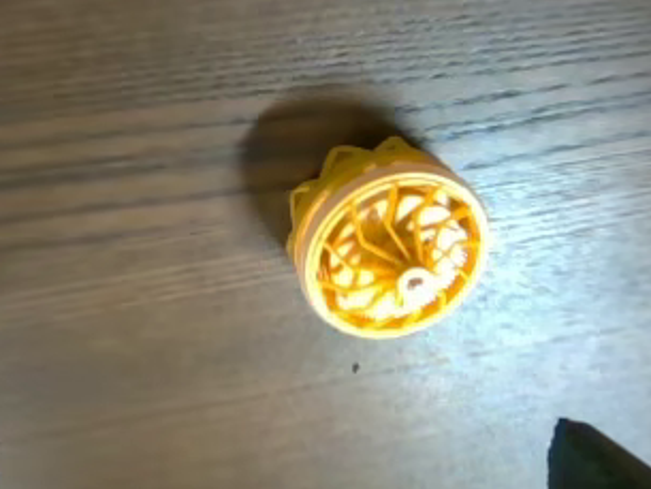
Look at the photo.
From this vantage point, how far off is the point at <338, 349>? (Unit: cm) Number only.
23.2

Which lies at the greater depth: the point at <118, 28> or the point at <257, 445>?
point at <257, 445>

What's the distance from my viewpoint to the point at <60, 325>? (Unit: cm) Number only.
20.2

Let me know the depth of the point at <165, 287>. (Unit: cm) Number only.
20.4

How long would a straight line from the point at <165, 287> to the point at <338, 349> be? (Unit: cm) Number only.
6.3

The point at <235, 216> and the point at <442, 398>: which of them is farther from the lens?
point at <442, 398>

